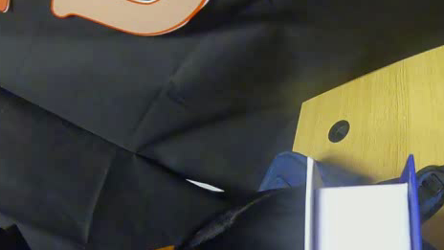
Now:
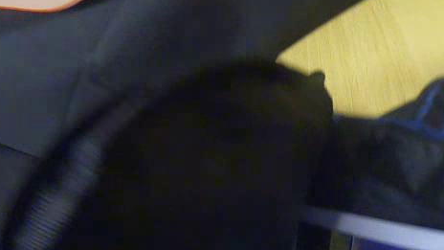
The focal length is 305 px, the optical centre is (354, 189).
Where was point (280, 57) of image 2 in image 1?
[319, 97]
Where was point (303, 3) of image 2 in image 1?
[343, 64]
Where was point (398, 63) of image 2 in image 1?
[400, 131]
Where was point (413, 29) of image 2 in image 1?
[419, 104]
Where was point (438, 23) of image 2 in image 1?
[437, 104]
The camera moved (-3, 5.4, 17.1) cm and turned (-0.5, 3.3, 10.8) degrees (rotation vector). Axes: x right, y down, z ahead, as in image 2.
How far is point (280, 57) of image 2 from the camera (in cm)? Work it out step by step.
Match in image 1: (319, 97)
Lens distortion: too large to triangulate
Depth by eye ≈ 53.2 cm
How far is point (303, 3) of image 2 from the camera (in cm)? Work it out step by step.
Match in image 1: (343, 64)
Lens distortion: too large to triangulate
Depth by eye ≈ 39.5 cm
